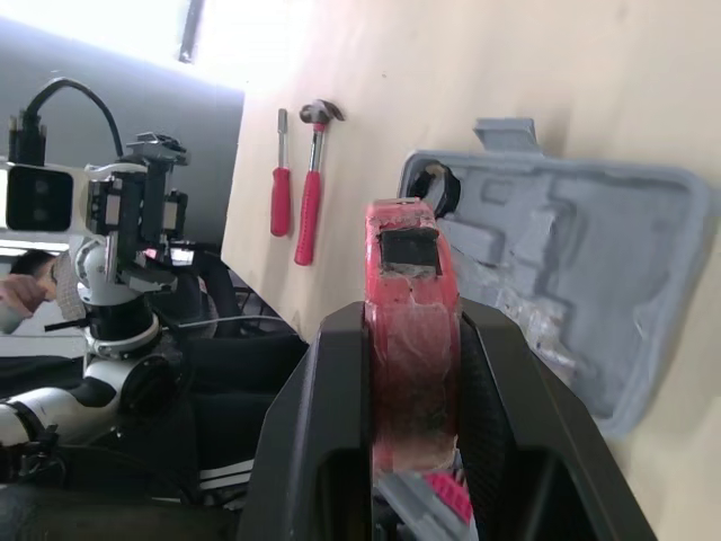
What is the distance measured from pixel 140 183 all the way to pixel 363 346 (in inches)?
11.32

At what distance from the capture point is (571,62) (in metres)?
0.239

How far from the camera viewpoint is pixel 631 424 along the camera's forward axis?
18.1 cm

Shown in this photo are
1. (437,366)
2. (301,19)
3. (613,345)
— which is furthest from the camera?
(301,19)

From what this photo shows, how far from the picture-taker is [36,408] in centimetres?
36.4

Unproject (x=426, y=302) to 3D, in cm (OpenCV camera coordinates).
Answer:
(1.1, 0.5, 7.8)

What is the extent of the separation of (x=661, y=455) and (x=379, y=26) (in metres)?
0.400

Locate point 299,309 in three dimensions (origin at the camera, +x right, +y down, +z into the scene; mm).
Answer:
(-73, 41, 510)

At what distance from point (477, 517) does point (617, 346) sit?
15.7 cm

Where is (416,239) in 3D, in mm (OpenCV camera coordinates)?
(11, -7, 89)

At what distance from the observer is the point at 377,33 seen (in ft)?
1.361

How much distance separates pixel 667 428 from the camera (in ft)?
0.607

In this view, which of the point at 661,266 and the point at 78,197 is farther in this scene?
the point at 78,197

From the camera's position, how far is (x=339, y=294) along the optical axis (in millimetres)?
432

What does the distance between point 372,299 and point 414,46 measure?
0.347 m

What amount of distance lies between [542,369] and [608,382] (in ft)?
0.509

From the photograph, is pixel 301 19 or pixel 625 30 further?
pixel 301 19

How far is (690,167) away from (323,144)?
364 millimetres

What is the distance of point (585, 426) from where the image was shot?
2.44 inches

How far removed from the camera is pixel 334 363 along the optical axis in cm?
6.9

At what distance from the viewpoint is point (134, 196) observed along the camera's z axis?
30.3 centimetres

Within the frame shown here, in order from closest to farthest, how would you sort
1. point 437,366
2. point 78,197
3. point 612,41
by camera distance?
point 437,366
point 612,41
point 78,197

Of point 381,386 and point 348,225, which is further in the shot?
point 348,225
